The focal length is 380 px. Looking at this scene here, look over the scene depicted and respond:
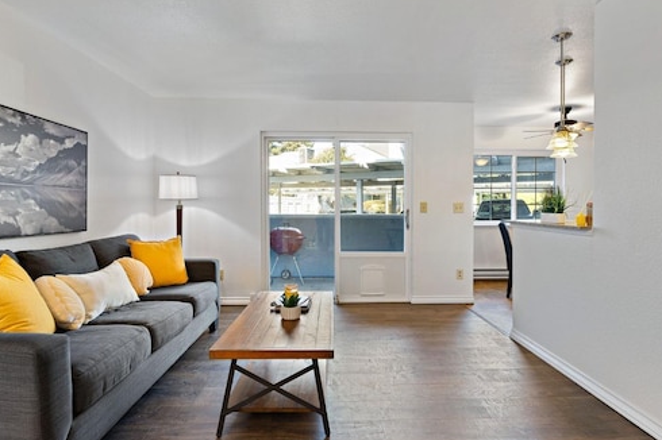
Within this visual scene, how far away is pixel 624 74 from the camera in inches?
85.4

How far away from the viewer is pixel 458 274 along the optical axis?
4661mm

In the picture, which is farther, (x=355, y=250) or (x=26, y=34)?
(x=355, y=250)

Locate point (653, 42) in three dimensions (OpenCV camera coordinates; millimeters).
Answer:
(1682, -929, 1974)

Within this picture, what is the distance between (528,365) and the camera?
9.27 feet

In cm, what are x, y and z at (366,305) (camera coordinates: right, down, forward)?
(43, 102, 458)

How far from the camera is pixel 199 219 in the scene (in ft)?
14.9

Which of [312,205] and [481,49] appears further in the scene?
[312,205]

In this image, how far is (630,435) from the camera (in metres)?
1.95

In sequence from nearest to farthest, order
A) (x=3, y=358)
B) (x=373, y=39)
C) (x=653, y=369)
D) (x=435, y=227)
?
(x=3, y=358), (x=653, y=369), (x=373, y=39), (x=435, y=227)

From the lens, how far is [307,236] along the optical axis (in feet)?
15.6

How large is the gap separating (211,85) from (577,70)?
11.8 feet

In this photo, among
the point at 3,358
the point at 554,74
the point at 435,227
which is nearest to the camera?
the point at 3,358

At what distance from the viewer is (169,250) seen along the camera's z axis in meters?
3.41

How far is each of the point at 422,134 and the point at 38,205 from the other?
3.78m

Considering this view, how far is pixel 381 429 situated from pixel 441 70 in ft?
9.89

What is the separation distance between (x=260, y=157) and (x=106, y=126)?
158 centimetres

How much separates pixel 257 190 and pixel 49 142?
212cm

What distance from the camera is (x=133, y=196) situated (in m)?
4.01

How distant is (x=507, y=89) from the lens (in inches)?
163

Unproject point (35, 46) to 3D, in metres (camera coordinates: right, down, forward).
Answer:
(-2.05, -1.21, 2.69)

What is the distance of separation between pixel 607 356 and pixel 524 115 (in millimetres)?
3939

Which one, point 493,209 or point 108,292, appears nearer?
point 108,292
